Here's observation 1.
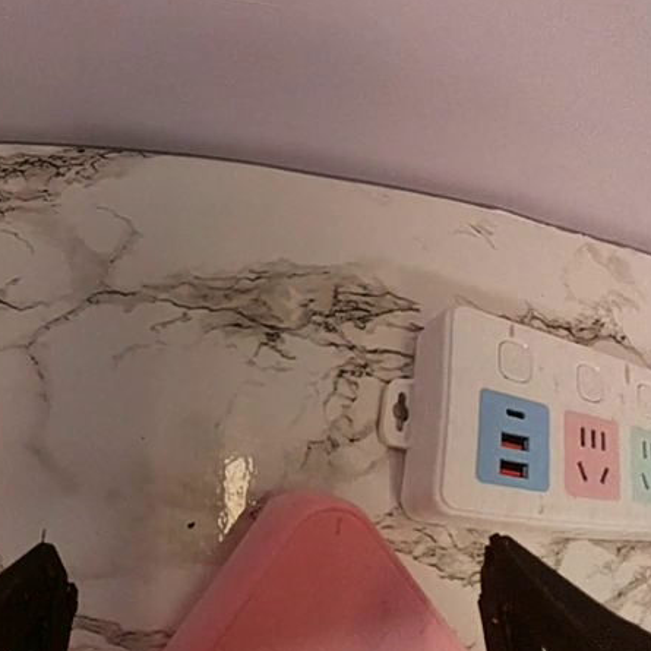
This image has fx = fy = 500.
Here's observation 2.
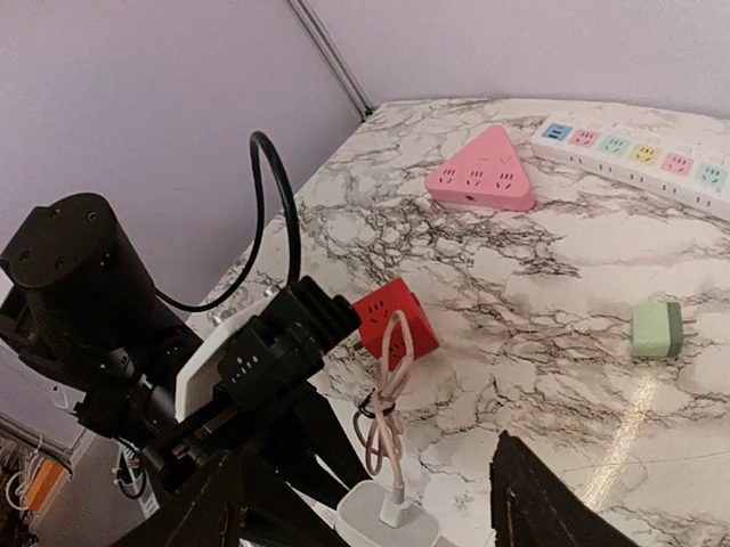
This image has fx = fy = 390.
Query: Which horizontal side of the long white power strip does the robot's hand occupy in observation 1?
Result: left
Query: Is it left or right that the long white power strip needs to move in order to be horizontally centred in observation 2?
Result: left
